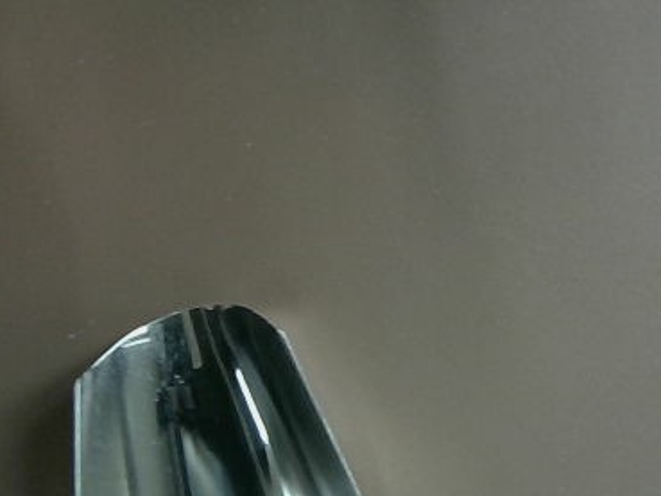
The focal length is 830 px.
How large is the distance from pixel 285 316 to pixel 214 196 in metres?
0.05

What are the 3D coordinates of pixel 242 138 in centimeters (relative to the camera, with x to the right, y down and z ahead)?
(-2.9, -3.7, 28.2)

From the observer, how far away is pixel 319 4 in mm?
279

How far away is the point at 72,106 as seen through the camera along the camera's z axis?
28.8 centimetres

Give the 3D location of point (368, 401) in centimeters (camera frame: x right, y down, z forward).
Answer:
(1.3, 5.3, 28.4)

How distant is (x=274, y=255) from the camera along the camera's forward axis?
11.16 inches

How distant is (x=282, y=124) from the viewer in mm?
280

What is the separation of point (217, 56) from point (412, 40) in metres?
0.07

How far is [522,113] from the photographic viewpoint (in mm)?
272

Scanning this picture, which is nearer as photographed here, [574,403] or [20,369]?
[574,403]

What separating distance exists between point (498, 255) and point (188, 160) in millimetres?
110

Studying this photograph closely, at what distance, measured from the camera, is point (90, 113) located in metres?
0.29

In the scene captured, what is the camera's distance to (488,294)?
277 millimetres

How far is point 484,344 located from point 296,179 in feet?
0.28

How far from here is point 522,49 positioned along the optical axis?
27.2 centimetres

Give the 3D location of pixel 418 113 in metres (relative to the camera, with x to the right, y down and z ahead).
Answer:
(0.029, -0.045, 0.275)

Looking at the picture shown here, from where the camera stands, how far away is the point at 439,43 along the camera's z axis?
0.899 ft

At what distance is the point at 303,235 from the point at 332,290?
0.02 m

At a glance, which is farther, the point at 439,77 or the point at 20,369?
the point at 20,369

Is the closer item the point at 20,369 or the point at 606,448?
the point at 606,448

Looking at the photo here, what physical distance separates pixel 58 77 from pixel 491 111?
0.484 ft
